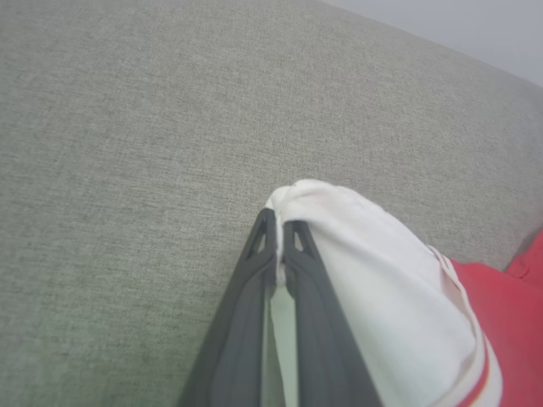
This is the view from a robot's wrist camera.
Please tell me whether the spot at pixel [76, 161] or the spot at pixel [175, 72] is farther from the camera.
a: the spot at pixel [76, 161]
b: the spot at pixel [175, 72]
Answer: b
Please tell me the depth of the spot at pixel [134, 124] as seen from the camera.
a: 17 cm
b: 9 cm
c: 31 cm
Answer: a
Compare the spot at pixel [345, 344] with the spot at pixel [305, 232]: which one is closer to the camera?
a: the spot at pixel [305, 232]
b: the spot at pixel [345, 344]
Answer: b
